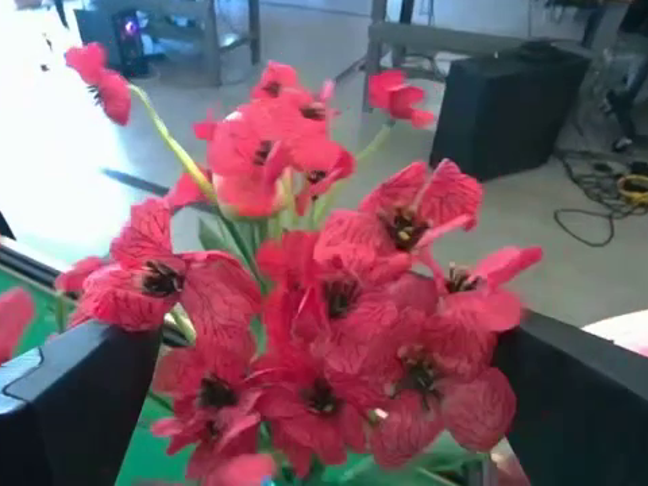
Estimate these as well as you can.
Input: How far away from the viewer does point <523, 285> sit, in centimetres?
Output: Its depth is about 181.6 centimetres.
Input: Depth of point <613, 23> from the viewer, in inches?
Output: Somewhere near 89.5 inches.
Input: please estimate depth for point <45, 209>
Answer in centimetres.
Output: The camera is 198.4 centimetres from point <45, 209>.
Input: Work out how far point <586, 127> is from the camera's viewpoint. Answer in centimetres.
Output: Estimated at 283.6 centimetres.
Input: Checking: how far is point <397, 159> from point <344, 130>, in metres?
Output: Straight line: 0.424 metres.
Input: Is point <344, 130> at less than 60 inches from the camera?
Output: no
